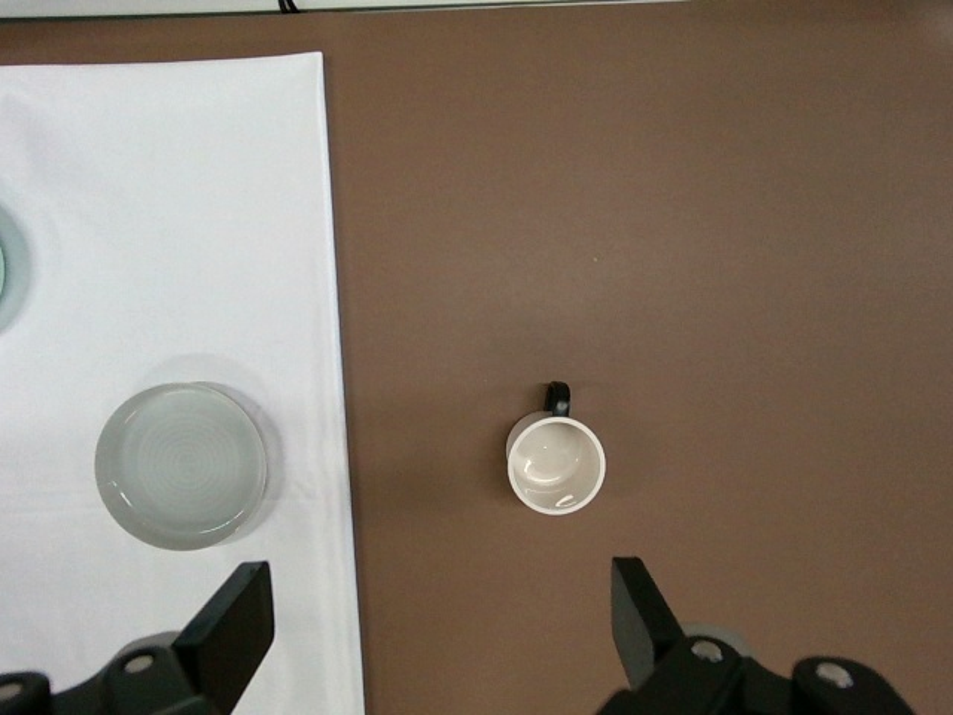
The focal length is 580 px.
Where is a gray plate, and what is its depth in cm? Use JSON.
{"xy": [180, 464], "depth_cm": 63.1}
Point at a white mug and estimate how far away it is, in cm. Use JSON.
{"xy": [559, 464], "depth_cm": 64.2}
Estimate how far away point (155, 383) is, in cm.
63.4
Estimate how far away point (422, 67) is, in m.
0.620
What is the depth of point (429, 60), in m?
0.620
